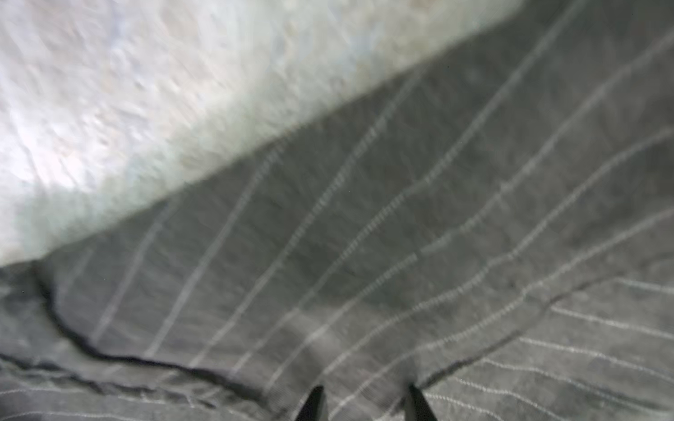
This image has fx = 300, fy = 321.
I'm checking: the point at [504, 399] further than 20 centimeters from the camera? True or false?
false
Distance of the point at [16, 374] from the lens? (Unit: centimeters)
10.9
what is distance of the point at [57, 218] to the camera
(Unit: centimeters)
9.8
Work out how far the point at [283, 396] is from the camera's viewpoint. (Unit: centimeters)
10.3
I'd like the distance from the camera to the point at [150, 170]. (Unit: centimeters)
8.6
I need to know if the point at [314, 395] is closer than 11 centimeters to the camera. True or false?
true
